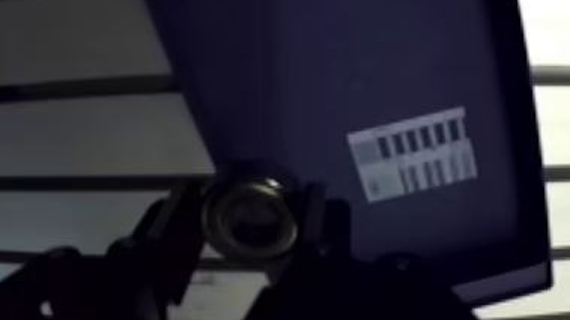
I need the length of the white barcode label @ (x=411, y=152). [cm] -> 5.0 cm.
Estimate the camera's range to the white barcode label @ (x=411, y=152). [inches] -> 9.7 in.
